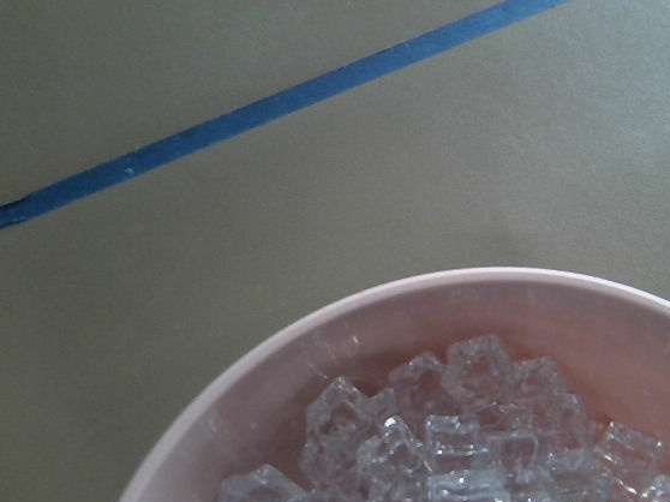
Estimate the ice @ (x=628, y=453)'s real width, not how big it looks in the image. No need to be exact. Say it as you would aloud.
Two centimetres.
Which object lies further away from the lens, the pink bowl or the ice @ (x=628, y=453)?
The ice.
